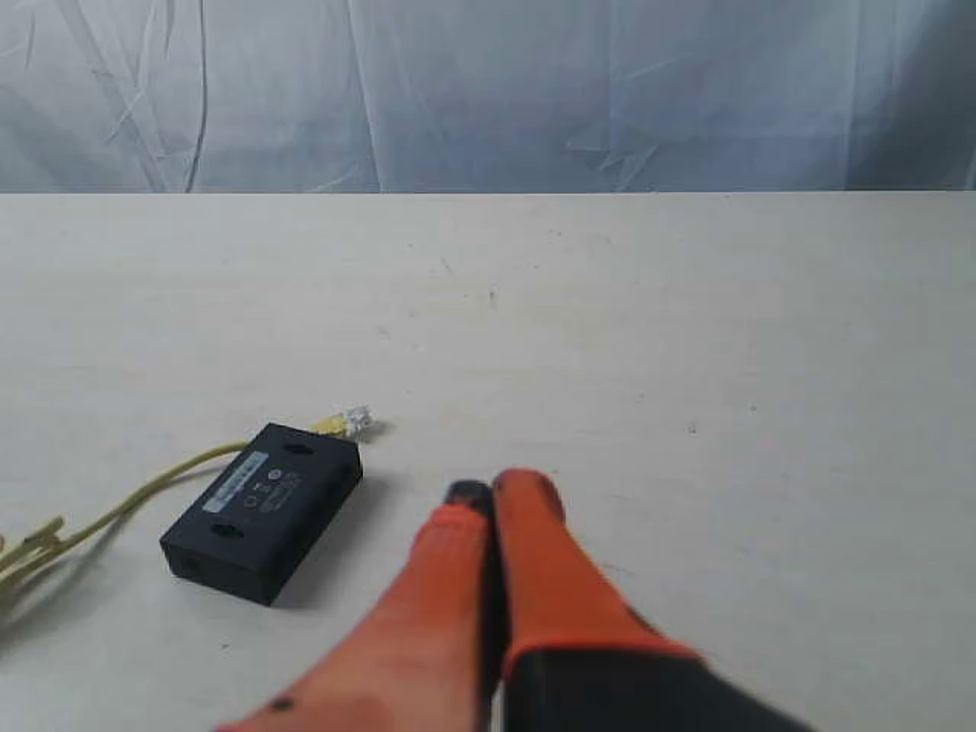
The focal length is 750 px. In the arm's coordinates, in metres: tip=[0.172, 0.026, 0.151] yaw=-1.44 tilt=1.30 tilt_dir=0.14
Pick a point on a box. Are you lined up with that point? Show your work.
Box: pixel (261, 510)
Where the gripper would land if lowered vertically: below the picture
Gap right in the picture ≈ -0.106 m
Gap up in the picture ≈ 0.153 m
Picture right, in the arm's axes = (cos(yaw), sin(yaw)) = (cos(-1.44), sin(-1.44)) = (0.130, -0.991)
Picture up, in the arm's axes = (-sin(yaw), cos(yaw)) = (0.991, 0.130)
Move = gap right · picture right + gap up · picture up = -0.106 · (0.130, -0.991) + 0.153 · (0.991, 0.130) = (0.138, 0.125) m
Goal = tip + move = (0.172, 0.026) + (0.138, 0.125) = (0.310, 0.151) m
Distance to move = √(0.138² + 0.125²) = 0.186 m
Lined up (within 0.02 m)? 0.186 ≥ 0.02, so no
